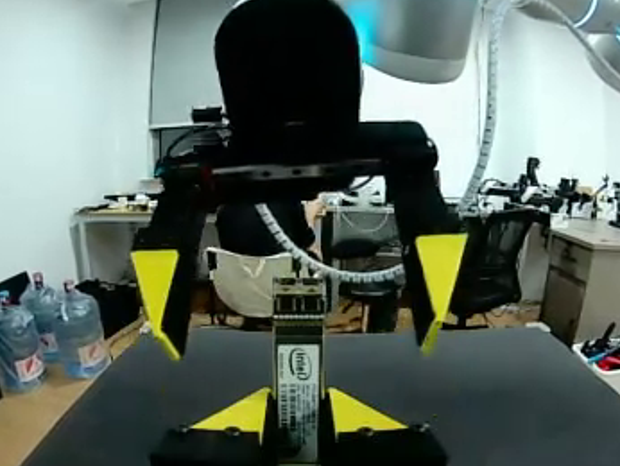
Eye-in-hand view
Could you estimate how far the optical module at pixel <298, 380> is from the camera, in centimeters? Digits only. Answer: 10.8
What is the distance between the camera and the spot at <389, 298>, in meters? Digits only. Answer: 2.004
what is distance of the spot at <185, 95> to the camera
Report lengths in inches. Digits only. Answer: 120.3
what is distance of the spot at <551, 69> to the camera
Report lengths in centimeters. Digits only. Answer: 246.5
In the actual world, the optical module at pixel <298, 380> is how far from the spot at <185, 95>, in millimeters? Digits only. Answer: 3388
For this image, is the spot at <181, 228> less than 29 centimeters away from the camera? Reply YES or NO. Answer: YES
